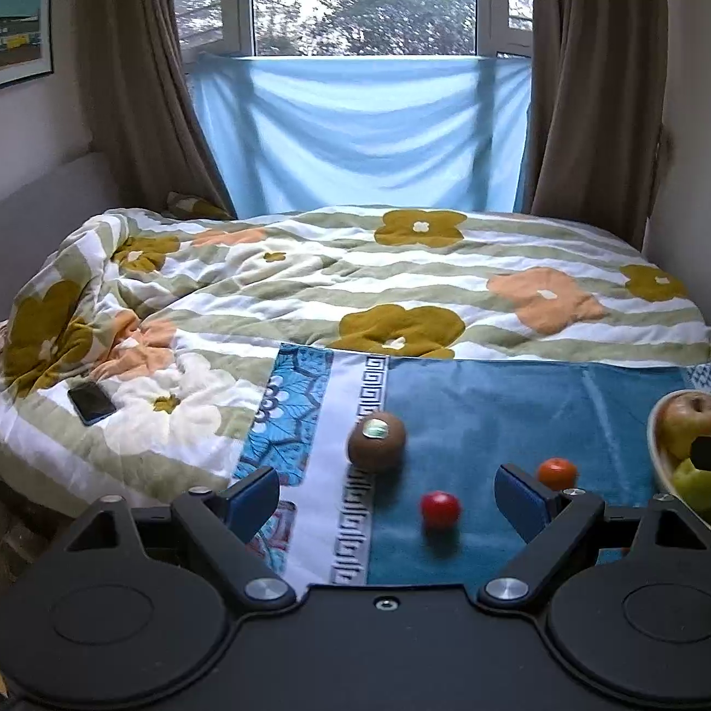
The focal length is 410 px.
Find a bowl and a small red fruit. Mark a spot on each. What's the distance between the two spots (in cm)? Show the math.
Bowl: at (653, 443), depth: about 32.5 cm
Small red fruit: at (441, 510), depth: about 30.6 cm
Difference in the image plane: about 21.6 cm
Depth difference = 32.5 - 30.6 = 1.9 cm
Total distance = sqrt(difference in the image plane^2 + depth difference^2) = sqrt(21.6^2 + 1.9^2) = 21.7 cm
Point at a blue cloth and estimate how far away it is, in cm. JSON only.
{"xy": [301, 132], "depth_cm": 136.3}
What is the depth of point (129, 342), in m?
0.821
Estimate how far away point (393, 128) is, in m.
1.360
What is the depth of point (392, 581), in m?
0.283
